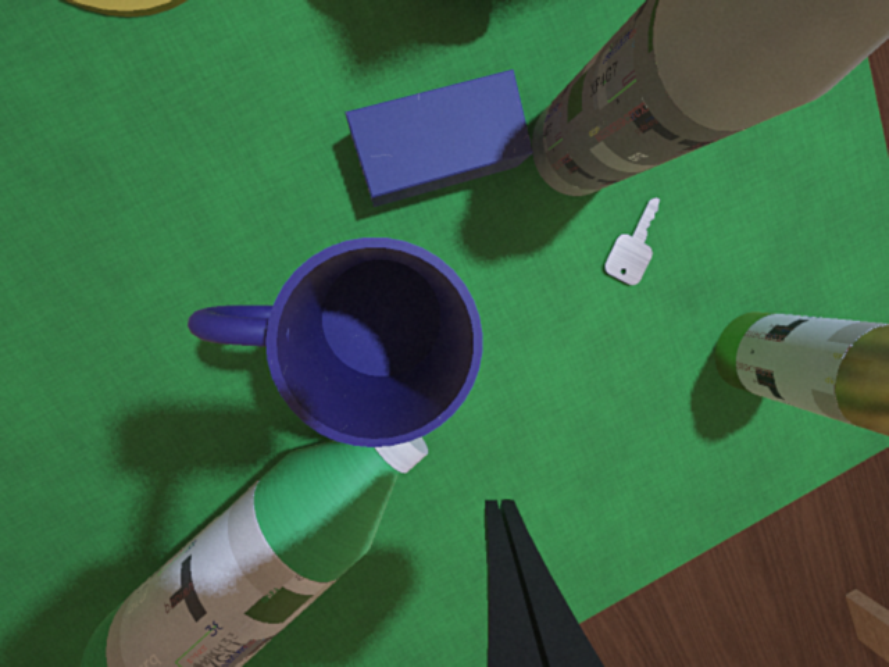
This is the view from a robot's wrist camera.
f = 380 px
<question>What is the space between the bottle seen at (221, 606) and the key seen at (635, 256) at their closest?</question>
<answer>approximately 13.9 cm</answer>
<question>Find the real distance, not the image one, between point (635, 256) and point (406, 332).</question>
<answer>approximately 13.8 cm</answer>
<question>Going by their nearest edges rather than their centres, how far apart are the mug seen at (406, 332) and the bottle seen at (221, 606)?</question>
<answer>approximately 0.6 cm</answer>
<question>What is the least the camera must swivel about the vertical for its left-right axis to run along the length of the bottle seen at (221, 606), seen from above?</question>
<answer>approximately 41°</answer>
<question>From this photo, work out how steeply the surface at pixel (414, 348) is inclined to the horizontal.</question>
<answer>approximately 0°</answer>
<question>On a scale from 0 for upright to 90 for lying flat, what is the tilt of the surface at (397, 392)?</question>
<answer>approximately 0°</answer>
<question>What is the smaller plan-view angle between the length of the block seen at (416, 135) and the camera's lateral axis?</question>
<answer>approximately 17°</answer>
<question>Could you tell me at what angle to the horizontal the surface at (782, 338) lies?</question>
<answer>approximately 90°</answer>
